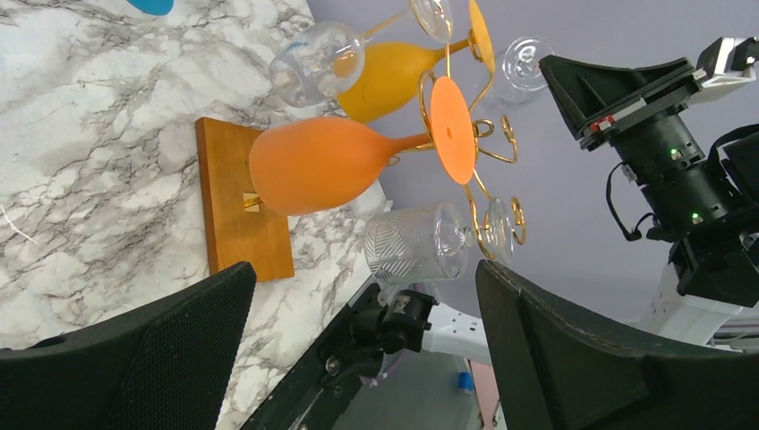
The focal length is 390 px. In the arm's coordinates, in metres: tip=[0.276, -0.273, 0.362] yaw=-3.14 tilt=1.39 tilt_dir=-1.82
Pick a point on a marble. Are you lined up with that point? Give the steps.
Marble: pixel (117, 73)
Spot straight below the gripper: (44, 329)
Offset right in the picture ≈ -0.011 m (measured in the arm's xy plane; from this camera angle, the point appears right of the landing spot)
Offset up in the picture ≈ 0.269 m
Picture right, in the arm's axes = (cos(yaw), sin(yaw)) = (cos(-3.14), sin(-3.14)) = (-1.000, -0.002)
Picture up, in the arm's axes = (-sin(yaw), cos(yaw)) = (0.002, -1.000)
Move = offset right × picture right + offset up × picture up = -0.011 × (-1.000, -0.002) + 0.269 × (0.002, -1.000) = (0.012, -0.269) m
New position = tip + move = (0.276, -0.273) + (0.012, -0.269) = (0.288, -0.542) m
Length of the move = √(0.012² + (-0.269)²) = 0.269 m
Lined up (within 0.02 m)? 0.269 ≥ 0.02, so no
